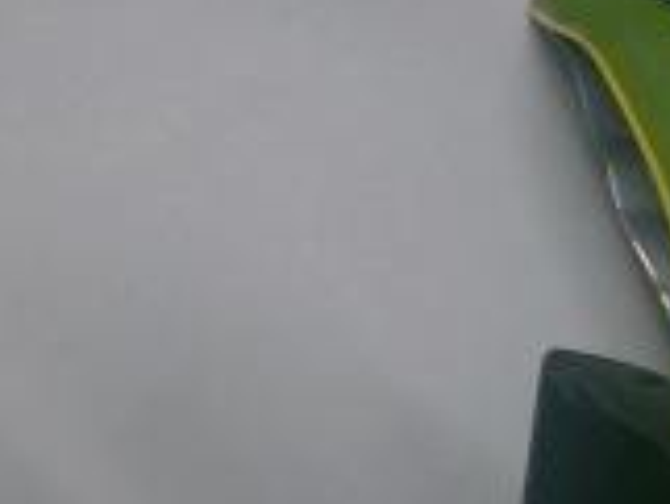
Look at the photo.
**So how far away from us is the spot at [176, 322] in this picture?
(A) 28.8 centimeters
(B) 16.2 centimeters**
B

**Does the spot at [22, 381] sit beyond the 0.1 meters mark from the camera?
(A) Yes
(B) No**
A

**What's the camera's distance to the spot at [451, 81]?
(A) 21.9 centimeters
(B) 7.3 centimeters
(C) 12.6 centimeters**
A

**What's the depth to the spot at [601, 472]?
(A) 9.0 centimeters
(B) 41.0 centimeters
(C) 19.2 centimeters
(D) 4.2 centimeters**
A

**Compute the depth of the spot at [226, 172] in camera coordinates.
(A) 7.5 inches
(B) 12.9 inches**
A

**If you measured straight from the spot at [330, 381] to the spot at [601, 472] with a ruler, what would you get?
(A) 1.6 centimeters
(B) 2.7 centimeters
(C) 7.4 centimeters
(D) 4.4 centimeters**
C

